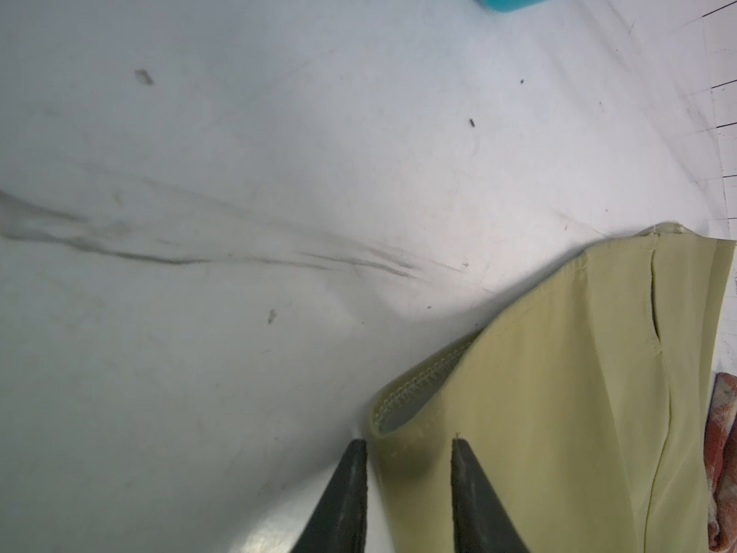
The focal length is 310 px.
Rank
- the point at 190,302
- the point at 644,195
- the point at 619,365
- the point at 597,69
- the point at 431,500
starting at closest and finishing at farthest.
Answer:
the point at 190,302
the point at 431,500
the point at 597,69
the point at 619,365
the point at 644,195

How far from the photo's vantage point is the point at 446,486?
0.368ft

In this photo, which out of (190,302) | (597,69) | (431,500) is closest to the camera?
(190,302)

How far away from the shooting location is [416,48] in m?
0.104

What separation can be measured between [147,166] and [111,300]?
2.8 centimetres

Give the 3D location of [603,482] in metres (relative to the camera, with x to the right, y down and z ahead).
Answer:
(0.135, 0.111, 0.166)

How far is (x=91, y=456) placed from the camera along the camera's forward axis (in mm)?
71

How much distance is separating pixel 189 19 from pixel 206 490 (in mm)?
105

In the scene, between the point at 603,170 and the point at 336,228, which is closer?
the point at 336,228

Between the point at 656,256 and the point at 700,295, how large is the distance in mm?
151

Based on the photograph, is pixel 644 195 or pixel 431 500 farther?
pixel 644 195

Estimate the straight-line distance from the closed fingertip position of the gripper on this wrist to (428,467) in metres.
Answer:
0.021

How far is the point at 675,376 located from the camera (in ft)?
0.800

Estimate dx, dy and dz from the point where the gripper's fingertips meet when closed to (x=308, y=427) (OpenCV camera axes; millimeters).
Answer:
(-27, -8, 1)

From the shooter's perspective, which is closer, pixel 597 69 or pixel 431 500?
pixel 431 500

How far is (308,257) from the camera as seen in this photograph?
0.092m

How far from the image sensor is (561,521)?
0.154 m

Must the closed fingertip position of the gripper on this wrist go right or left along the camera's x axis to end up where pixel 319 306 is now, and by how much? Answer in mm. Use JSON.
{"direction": "left", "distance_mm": 24}

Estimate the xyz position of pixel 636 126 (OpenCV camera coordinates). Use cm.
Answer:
(19.0, -9.9, 20.2)

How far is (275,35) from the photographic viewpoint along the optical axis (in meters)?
0.083

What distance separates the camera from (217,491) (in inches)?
3.31

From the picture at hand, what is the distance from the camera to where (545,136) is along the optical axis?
0.477ft

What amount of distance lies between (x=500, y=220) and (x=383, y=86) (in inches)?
2.82

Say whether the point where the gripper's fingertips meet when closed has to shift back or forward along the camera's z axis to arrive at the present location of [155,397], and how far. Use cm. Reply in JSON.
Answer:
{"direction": "back", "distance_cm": 1.8}

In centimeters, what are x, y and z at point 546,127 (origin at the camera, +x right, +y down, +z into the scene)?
(8.8, -6.9, 14.5)

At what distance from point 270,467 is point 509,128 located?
0.149 meters

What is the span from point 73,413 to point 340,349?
5.9cm
